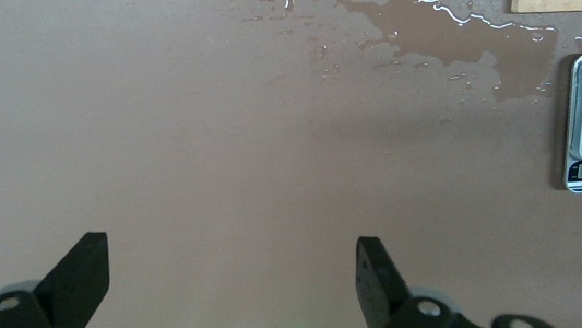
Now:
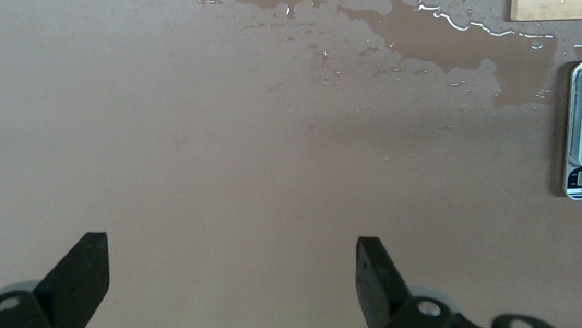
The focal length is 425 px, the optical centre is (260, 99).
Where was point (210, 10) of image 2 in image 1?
[208, 3]
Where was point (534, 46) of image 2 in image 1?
[535, 38]
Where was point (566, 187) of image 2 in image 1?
[566, 180]
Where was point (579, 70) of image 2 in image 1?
[580, 62]
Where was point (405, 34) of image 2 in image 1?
[405, 27]
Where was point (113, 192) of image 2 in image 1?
[111, 187]
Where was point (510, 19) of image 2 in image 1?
[511, 11]
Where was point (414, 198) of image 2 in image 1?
[414, 192]
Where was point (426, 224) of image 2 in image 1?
[426, 218]
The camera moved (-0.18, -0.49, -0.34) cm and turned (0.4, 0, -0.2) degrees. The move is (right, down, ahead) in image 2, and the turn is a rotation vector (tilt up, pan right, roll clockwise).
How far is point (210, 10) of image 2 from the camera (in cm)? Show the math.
Match in image 1: (208, 3)
Lens distortion: small
Without the rotation = (208, 3) rotated by (-0.4, 0, 0.2) degrees = (208, 6)
Parallax in y = 6 - 10 = -4 px, too small to triangulate
Estimated depth ≈ 59.5 cm
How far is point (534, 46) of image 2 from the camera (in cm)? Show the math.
Match in image 1: (535, 38)
Lens distortion: small
Without the rotation = (535, 38) rotated by (-0.4, 0, 0.2) degrees = (535, 42)
Parallax in y = 42 - 46 = -4 px, too small to triangulate
Estimated depth ≈ 59.3 cm
